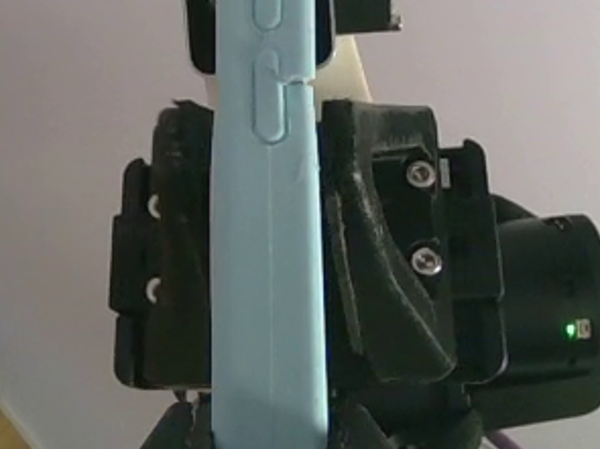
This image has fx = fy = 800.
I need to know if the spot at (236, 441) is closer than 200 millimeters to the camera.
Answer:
Yep
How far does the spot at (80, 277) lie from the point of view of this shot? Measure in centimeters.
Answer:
71.9 centimeters
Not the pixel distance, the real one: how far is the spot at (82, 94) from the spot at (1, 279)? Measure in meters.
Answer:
0.192 meters
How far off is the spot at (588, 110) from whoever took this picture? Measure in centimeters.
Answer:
62.5 centimeters
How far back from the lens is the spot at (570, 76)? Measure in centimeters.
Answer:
62.1 centimeters
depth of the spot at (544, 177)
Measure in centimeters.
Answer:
64.1 centimeters
